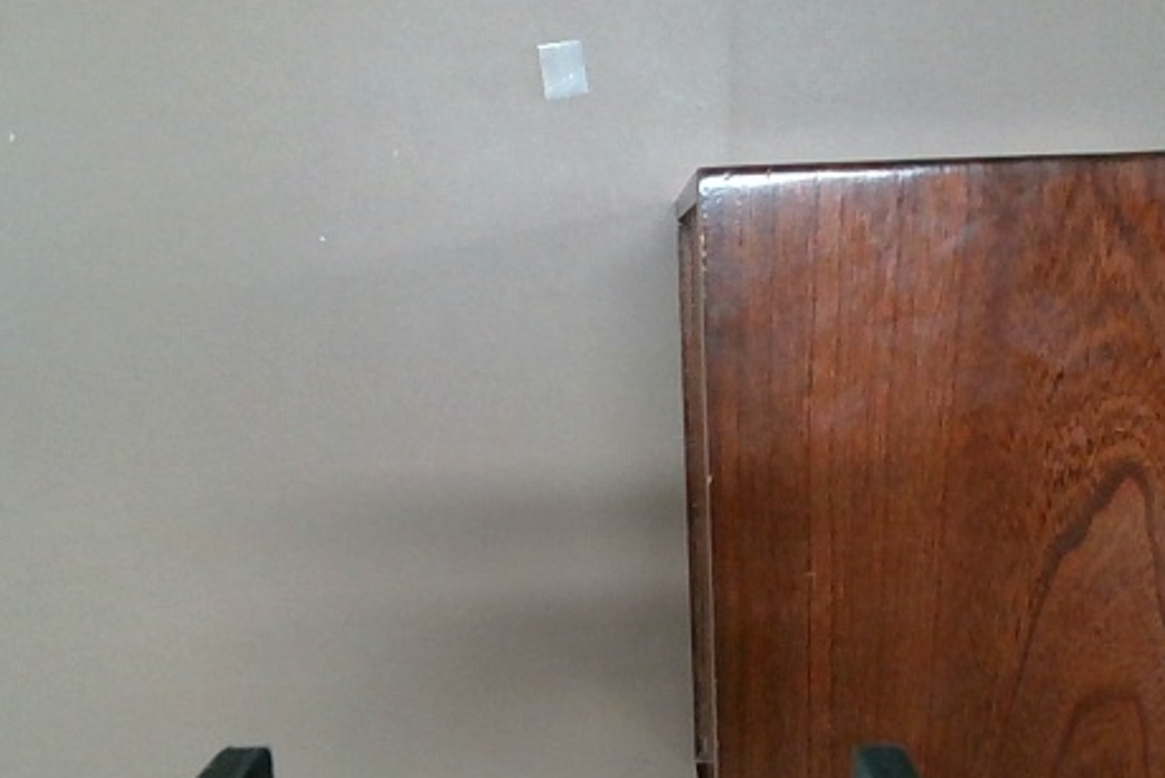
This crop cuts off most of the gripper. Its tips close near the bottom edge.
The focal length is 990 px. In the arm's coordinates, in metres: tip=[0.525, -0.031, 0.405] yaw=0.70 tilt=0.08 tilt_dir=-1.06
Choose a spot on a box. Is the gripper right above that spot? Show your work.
Box: pixel (1021, 543)
Going straight down, the gripper lands at: (618, 391)
Gap right in the picture ≈ 0.156 m
Gap up in the picture ≈ -0.028 m
Picture right, in the arm's axes = (cos(yaw), sin(yaw)) = (cos(0.70), sin(0.70)) = (0.765, 0.644)
Picture up, in the arm's axes = (-sin(yaw), cos(yaw)) = (-0.644, 0.765)
Move = gap right × picture right + gap up × picture up = 0.156 × (0.765, 0.644) + (-0.028) × (-0.644, 0.765) = (0.137, 0.079) m
Goal = tip + move = (0.525, -0.031) + (0.137, 0.079) = (0.662, 0.048) m
Distance to move = √(0.137² + 0.079²) = 0.158 m
Lined up (within 0.02 m)? 0.158 ≥ 0.02, so no
